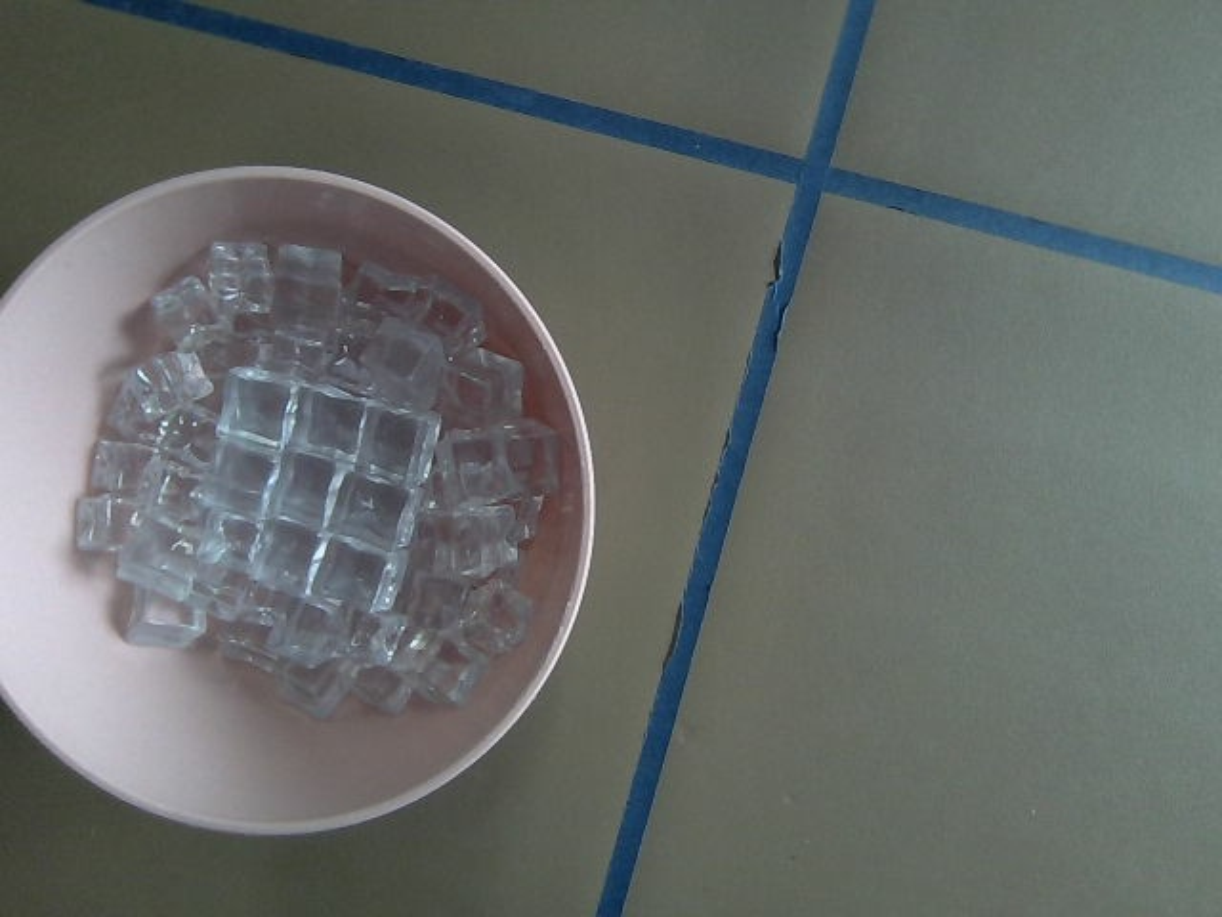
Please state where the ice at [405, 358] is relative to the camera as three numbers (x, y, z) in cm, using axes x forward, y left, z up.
(30.7, 7.2, 3.4)
